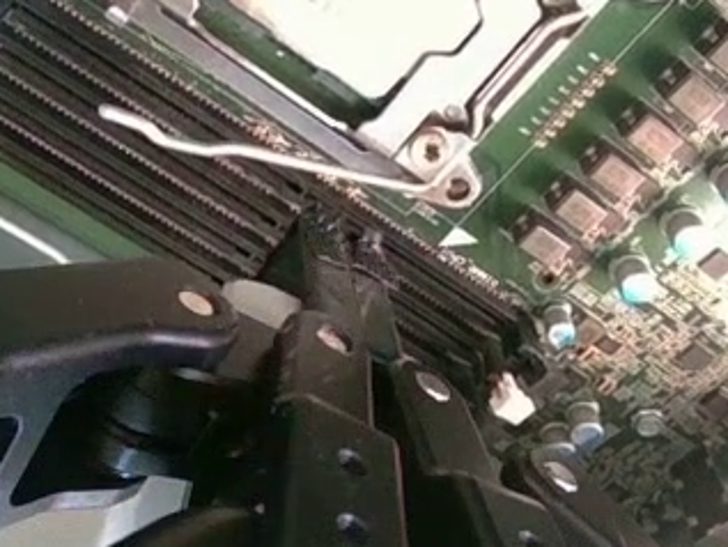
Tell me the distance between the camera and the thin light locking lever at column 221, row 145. About 7.7 inches.
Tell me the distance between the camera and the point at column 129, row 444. About 4.1 inches.
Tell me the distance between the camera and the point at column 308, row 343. About 4.6 inches.
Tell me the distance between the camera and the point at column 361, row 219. About 7.9 inches.
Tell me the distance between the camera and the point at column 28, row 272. About 3.8 inches.
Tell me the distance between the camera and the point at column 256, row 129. About 7.7 inches.
